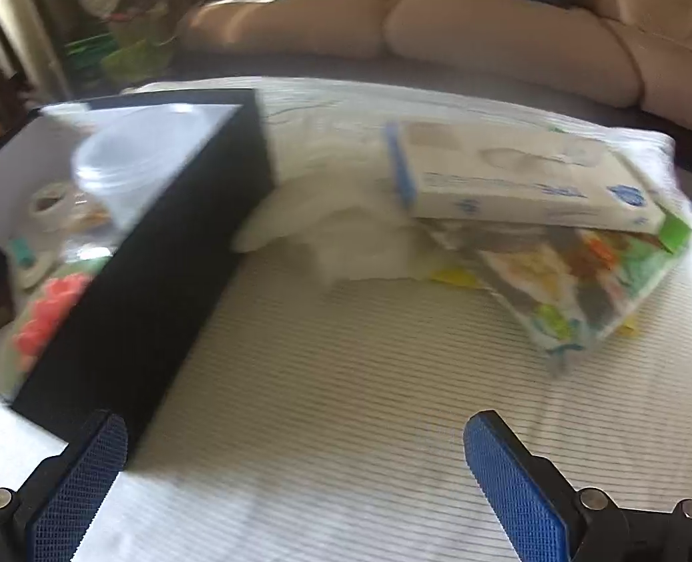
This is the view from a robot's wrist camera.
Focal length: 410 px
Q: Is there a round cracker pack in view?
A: No.
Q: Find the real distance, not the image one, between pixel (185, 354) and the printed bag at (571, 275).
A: roughly 11.6 inches
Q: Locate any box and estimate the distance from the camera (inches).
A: (165, 275), 9.3 inches
